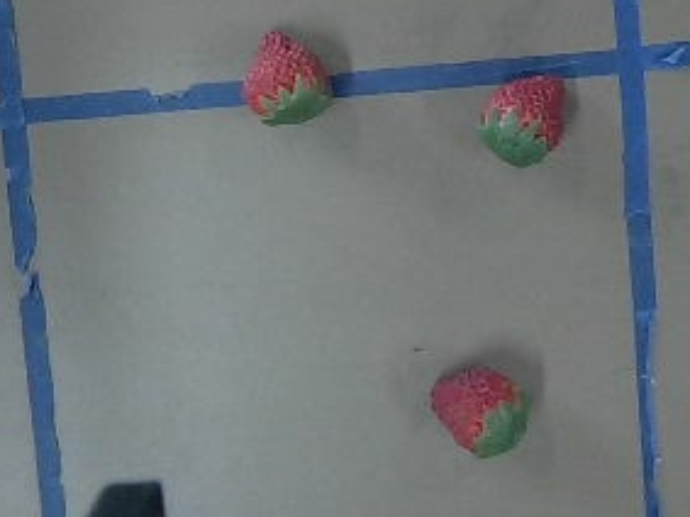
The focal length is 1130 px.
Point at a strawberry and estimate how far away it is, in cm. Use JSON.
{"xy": [476, 401], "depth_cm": 43.3}
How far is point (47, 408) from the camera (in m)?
0.453
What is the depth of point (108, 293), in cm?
45.0
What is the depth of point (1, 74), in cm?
44.2
